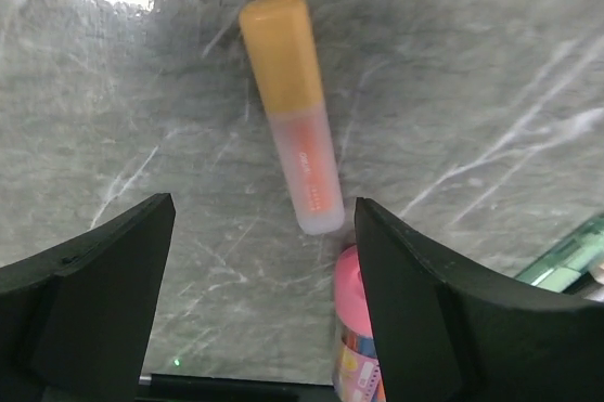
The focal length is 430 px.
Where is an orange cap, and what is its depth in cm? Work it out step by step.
Position in the image: (275, 22)
Endpoints: (251, 60), (314, 46)
Size in pixels = sqrt((314 - 251)^2 + (60 - 46)^2) = 65 px
Real size ≈ 2.3 cm
Depth = focal length * real size / size in pixels = 430 * 2.3 / 65 = 15.2 cm
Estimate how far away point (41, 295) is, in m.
0.069
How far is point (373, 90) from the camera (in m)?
0.181
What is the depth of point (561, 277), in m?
0.252
